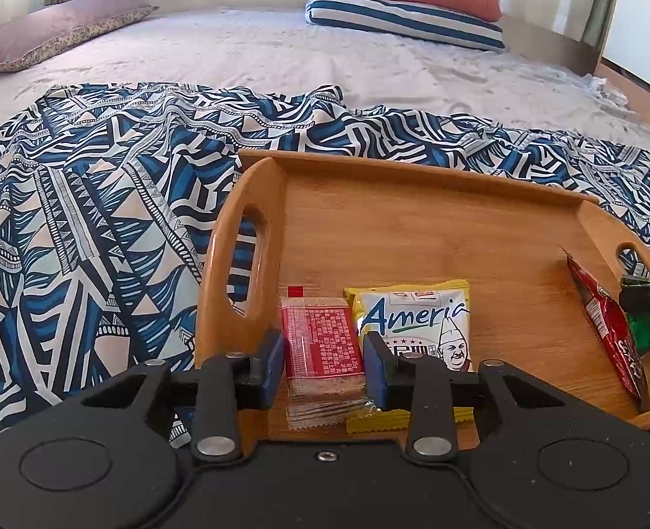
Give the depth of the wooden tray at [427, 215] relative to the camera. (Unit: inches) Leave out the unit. 11.2
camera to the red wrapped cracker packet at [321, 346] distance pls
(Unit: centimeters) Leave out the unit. 14.9
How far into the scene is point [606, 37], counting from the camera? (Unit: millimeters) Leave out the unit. 990
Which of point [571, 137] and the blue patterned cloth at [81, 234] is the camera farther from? point [571, 137]
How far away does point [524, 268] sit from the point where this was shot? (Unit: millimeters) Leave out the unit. 254
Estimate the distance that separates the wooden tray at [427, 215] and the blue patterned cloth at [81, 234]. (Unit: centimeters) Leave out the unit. 26.5
